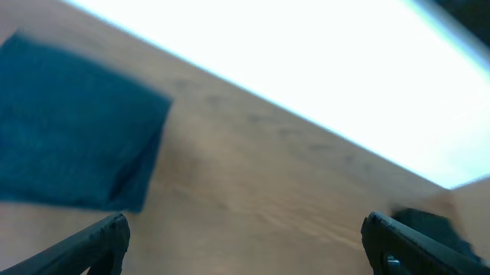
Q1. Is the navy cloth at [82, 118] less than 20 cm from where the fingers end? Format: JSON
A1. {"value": false}

